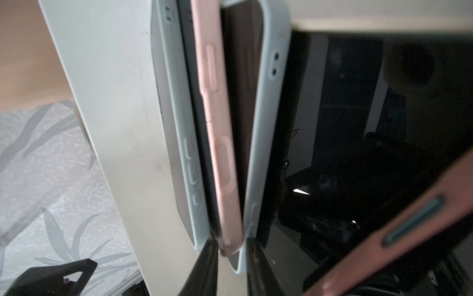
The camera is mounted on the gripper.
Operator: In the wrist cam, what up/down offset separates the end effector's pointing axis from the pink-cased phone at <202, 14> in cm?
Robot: 10.3 centimetres up.
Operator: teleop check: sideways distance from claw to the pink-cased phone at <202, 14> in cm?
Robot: 1.2 centimetres left.
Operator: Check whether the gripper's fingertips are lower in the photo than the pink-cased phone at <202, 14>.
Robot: Yes.
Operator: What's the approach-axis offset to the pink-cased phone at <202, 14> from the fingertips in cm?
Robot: About 1.9 centimetres.
